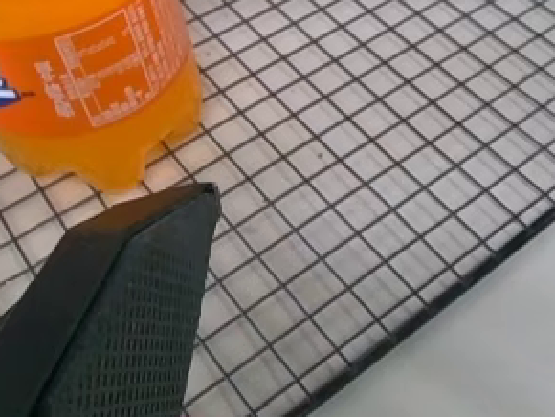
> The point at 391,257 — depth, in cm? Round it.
21cm
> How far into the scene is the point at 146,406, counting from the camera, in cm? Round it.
8cm
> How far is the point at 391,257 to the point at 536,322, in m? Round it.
0.04m
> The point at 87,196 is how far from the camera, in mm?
241mm
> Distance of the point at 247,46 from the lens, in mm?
270mm
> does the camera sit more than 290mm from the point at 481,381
No
